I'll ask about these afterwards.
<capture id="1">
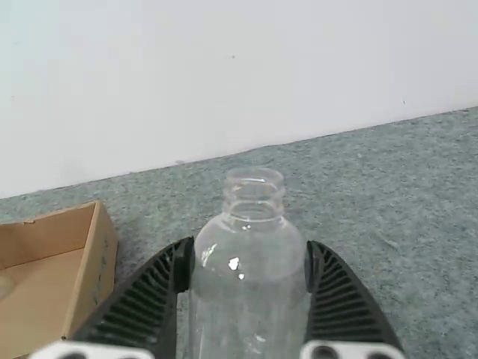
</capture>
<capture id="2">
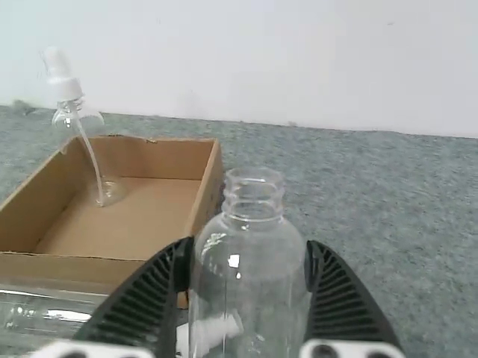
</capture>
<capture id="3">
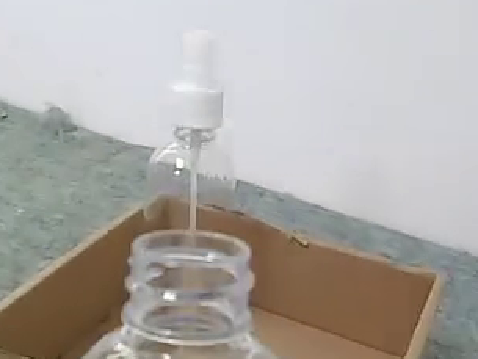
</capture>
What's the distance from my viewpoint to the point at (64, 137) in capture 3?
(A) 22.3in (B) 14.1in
(A) 22.3in
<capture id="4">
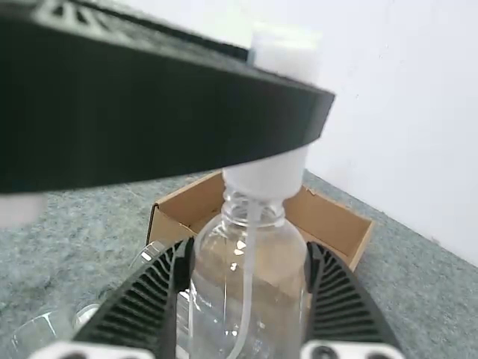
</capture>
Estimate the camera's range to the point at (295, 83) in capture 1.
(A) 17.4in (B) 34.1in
(A) 17.4in
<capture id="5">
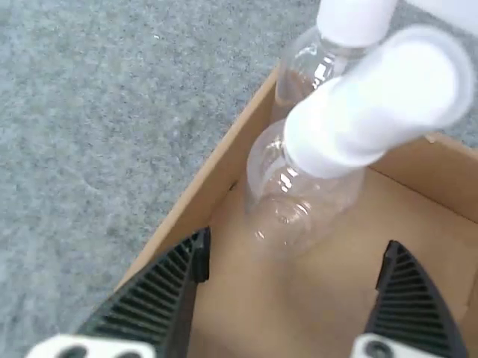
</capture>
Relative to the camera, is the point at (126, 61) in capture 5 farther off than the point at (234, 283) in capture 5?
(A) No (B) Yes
(B) Yes
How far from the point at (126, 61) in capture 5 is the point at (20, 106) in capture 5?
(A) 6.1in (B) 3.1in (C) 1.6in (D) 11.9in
(B) 3.1in
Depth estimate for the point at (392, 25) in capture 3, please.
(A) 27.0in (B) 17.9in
(B) 17.9in
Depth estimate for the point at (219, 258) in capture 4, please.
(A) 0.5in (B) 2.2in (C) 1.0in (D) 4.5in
(D) 4.5in
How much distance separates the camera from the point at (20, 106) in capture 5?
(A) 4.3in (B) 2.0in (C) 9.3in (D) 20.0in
(C) 9.3in
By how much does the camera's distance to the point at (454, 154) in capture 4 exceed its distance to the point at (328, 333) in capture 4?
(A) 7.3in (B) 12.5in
(B) 12.5in
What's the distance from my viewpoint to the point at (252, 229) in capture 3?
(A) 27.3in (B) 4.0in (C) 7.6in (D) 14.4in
(D) 14.4in
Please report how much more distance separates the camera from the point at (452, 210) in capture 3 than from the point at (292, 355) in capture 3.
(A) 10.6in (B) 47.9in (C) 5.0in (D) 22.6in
(C) 5.0in
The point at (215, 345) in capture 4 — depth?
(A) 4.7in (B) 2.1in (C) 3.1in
(A) 4.7in
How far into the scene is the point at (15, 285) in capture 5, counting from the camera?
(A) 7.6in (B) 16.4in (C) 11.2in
(A) 7.6in
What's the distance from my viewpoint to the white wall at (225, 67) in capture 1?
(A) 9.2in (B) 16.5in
(B) 16.5in
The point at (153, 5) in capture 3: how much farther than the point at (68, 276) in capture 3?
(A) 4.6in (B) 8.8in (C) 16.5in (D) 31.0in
(B) 8.8in
